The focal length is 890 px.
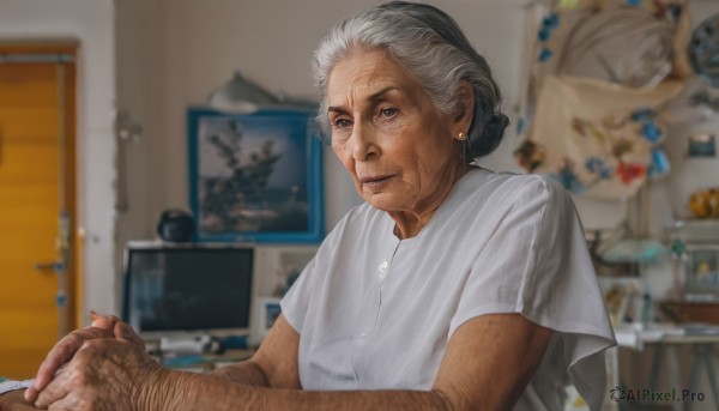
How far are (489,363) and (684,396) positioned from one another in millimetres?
4440

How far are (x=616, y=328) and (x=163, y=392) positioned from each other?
4.32 meters

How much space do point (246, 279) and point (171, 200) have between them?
2.17m

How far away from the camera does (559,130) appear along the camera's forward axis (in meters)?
5.57

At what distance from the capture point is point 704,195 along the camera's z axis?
566 centimetres

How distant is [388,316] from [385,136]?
0.29 metres

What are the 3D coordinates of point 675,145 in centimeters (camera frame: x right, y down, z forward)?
(205, -39, 577)

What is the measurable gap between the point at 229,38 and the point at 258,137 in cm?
65

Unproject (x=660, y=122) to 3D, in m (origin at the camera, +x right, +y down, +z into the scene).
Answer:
(1.89, -0.52, 5.57)

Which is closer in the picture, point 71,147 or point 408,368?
point 408,368

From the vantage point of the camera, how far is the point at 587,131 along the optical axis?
18.2ft

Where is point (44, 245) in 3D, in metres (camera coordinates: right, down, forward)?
(-1.80, 0.23, 5.08)

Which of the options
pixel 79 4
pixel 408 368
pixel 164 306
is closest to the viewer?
pixel 408 368

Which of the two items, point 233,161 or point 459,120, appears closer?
point 459,120

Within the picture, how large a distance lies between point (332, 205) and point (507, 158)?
1.15m

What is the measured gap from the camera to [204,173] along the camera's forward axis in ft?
18.4

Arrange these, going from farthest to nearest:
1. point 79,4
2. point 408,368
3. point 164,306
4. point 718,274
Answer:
point 718,274, point 79,4, point 164,306, point 408,368

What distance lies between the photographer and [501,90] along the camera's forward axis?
5.14 feet

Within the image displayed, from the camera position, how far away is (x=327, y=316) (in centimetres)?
153

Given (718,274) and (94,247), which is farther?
(718,274)

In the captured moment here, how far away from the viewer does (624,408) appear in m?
5.43

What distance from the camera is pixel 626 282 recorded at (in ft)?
18.0

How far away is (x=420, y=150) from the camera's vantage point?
141cm
